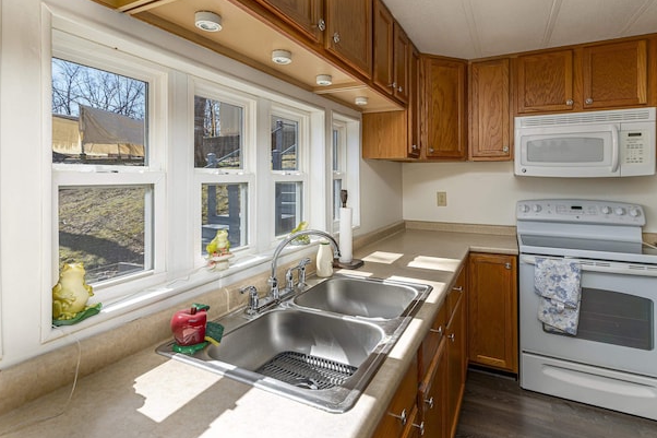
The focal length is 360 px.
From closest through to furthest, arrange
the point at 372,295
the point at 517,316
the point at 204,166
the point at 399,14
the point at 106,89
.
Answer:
the point at 106,89
the point at 204,166
the point at 372,295
the point at 399,14
the point at 517,316

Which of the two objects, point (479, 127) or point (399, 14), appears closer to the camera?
point (399, 14)

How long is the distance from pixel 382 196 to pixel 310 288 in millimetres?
1521

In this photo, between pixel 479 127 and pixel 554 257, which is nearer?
pixel 554 257

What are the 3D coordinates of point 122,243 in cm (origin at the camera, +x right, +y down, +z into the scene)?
(-64, 7, 112)

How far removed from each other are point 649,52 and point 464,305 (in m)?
1.96

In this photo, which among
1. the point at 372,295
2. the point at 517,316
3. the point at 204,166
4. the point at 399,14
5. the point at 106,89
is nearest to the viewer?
the point at 106,89

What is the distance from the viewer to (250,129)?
5.28 feet

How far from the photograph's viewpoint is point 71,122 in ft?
3.21

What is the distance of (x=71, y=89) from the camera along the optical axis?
98 centimetres

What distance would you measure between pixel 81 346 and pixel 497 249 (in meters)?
2.28

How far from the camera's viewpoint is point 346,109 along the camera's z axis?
225cm

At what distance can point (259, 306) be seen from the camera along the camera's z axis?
1310 millimetres

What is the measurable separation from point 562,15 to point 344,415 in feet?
7.69

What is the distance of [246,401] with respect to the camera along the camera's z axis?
77 centimetres

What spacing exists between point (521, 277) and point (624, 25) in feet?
5.27

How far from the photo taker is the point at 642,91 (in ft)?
7.27

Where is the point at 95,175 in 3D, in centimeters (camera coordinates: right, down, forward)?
(-65, -12, 101)

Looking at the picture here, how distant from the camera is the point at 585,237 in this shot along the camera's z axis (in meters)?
2.50

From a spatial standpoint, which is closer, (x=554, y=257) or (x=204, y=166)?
(x=204, y=166)

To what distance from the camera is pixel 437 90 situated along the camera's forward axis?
2615 millimetres

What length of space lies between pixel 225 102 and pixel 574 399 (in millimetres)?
2553

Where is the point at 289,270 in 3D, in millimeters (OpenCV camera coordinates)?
(-167, 222, 1546)
